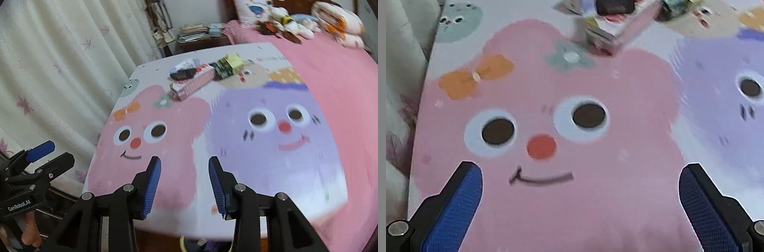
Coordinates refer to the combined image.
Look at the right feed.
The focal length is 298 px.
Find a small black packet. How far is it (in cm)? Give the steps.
Position in the image: (615, 3)
Opposite edges: (594, 5), (636, 4)
Apparent span = √((636 − 594)² + (5 − 4)²) = 42 px
Actual span ≈ 6.3 cm
Depth = focal length × actual span ÷ apparent span = 298 × 6.3 ÷ 42 = 44.7 cm
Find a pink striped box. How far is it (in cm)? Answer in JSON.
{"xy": [616, 29], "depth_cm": 42.2}
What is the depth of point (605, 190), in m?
0.31
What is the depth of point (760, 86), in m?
0.40
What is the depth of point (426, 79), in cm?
41.8
